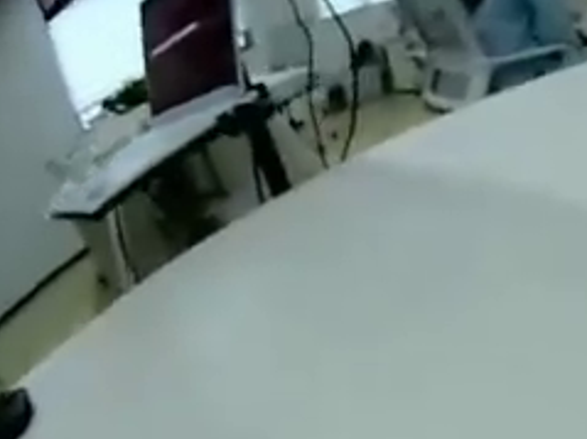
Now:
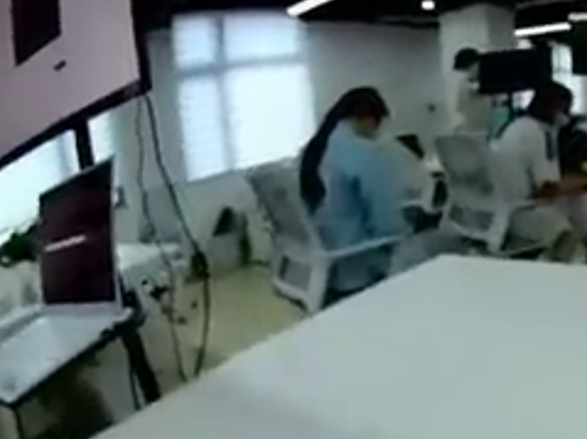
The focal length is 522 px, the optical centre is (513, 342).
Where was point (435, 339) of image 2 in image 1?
out of view
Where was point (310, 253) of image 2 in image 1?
[468, 61]
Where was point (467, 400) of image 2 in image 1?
out of view
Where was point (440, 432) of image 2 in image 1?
out of view
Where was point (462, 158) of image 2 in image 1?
out of view
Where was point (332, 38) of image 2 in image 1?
out of view
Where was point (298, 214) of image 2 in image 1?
[453, 22]
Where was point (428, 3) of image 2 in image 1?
out of view
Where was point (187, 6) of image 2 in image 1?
out of view
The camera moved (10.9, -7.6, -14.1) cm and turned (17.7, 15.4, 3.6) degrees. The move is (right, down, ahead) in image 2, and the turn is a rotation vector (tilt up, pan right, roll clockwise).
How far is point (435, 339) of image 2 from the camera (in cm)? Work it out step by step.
Same point in image 1: out of view, so can't triangulate
Estimated depth ≈ 73.5 cm
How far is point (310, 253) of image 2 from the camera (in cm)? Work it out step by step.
Same point in image 1: (468, 61)
Lens distortion: too large to triangulate
Estimated depth ≈ 174.7 cm
